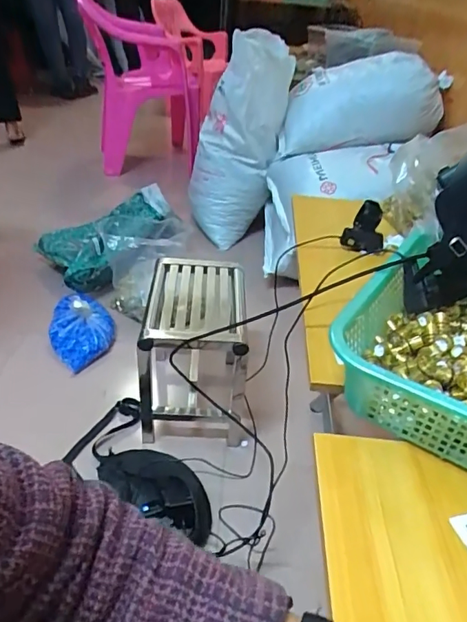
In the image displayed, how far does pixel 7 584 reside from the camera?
26.6 centimetres

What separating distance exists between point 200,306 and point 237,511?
49.4 cm

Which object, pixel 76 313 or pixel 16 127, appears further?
pixel 16 127

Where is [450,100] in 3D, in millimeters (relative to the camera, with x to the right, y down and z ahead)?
(751, -729, 1672)

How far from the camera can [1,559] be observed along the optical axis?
0.848ft

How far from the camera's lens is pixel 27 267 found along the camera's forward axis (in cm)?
163.6

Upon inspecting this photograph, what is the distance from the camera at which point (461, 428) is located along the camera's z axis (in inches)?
17.73

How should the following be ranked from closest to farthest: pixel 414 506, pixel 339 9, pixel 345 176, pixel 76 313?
pixel 414 506, pixel 76 313, pixel 345 176, pixel 339 9

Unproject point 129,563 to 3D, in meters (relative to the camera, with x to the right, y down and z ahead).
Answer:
(-0.067, 0.163, 0.311)

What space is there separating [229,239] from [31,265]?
2.303 feet

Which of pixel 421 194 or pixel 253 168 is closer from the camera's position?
pixel 421 194

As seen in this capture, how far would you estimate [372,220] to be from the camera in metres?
0.84

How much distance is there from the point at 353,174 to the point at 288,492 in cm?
97.2

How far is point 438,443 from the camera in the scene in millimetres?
485

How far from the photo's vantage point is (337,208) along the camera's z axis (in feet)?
3.57

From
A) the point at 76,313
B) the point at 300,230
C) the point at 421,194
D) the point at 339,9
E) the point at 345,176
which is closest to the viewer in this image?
the point at 421,194

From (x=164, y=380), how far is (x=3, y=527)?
107.8 cm

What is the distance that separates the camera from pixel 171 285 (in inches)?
46.46

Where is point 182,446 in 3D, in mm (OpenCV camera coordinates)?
(-117, 310, 1100)

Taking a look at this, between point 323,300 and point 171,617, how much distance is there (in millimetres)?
479

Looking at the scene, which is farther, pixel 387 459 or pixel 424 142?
pixel 424 142

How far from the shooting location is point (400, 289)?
2.110 feet

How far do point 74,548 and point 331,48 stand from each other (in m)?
1.94
